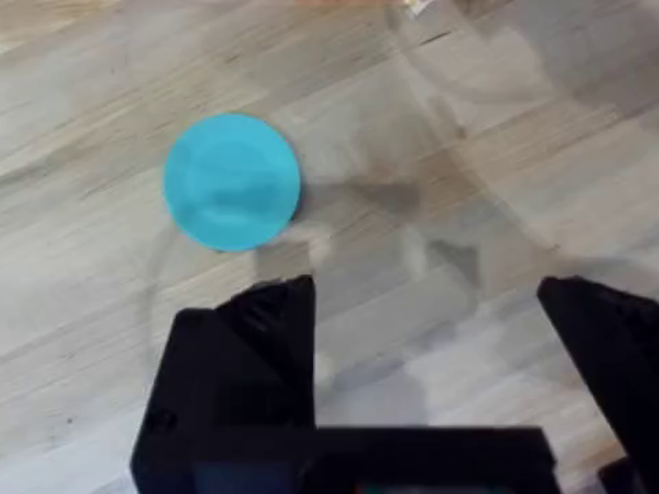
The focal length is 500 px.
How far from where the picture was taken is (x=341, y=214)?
0.433m

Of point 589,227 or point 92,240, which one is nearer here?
point 92,240

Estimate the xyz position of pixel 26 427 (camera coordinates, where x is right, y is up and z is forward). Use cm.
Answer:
(-25.7, -15.3, 41.6)

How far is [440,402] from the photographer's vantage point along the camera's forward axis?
44.0cm

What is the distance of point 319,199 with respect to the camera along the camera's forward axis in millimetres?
431

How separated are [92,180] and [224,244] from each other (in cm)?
12.5

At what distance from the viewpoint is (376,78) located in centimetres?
43.4

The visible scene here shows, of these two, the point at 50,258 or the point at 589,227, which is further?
the point at 589,227

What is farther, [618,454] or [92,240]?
[618,454]

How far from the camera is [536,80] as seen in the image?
443mm

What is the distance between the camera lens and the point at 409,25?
43.6 cm

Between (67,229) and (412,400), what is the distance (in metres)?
0.330

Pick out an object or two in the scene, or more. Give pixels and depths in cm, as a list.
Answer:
- teal plate (231, 179): 42.1 cm

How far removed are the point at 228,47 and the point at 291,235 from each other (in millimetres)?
169

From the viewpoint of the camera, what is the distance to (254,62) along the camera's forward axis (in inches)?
16.81

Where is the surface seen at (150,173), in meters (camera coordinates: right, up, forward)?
(-0.152, 0.062, 0.422)

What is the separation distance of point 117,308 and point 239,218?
0.424 feet

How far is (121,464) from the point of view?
422mm
